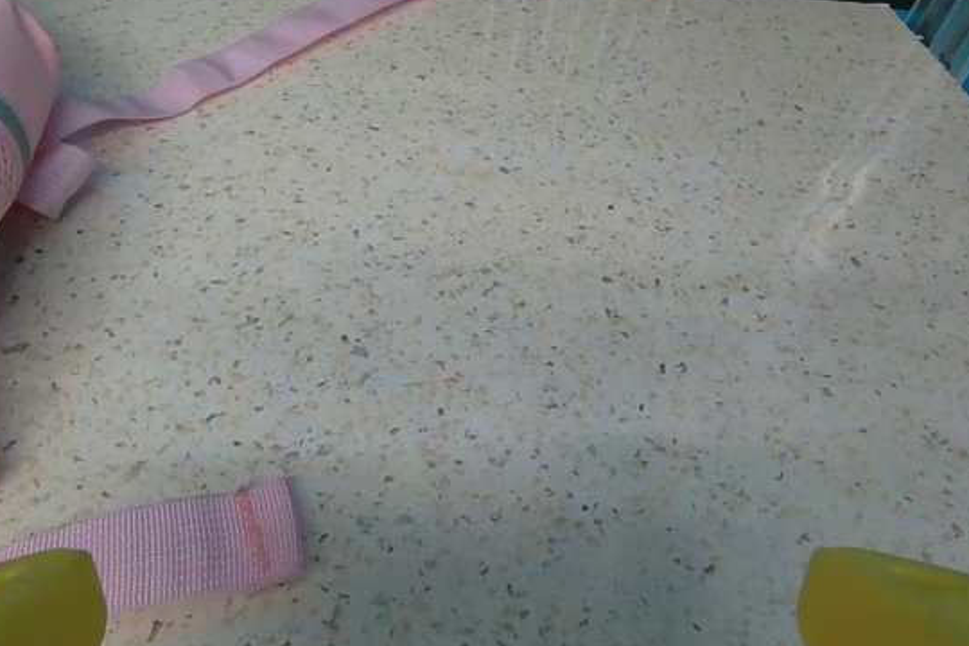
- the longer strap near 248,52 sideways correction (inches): 3.5 to the left
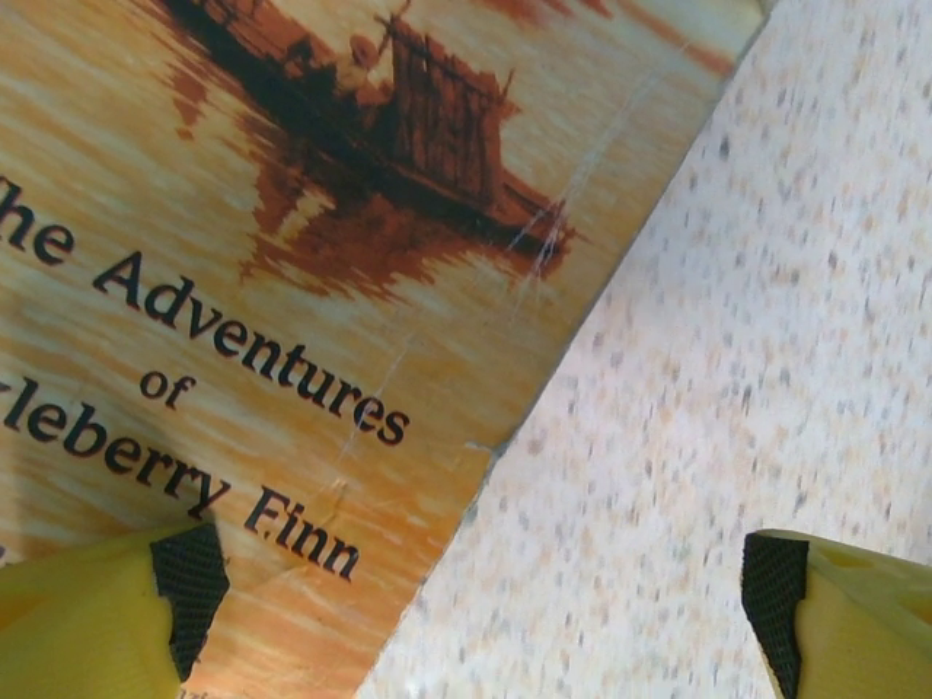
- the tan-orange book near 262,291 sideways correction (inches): 1.3 to the left
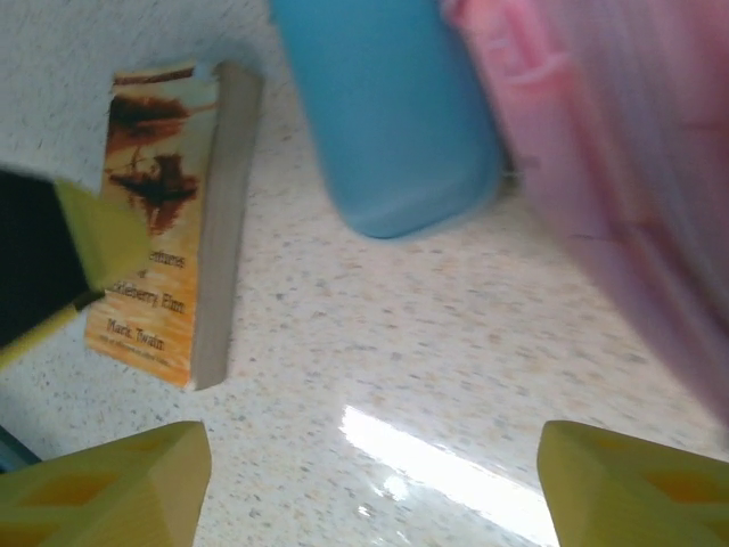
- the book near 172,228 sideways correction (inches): 4.3 to the left
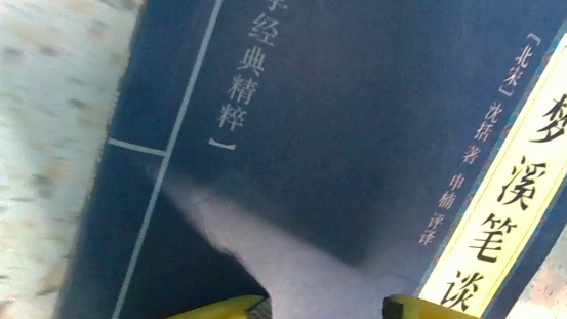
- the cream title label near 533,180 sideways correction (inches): 2.6 to the right
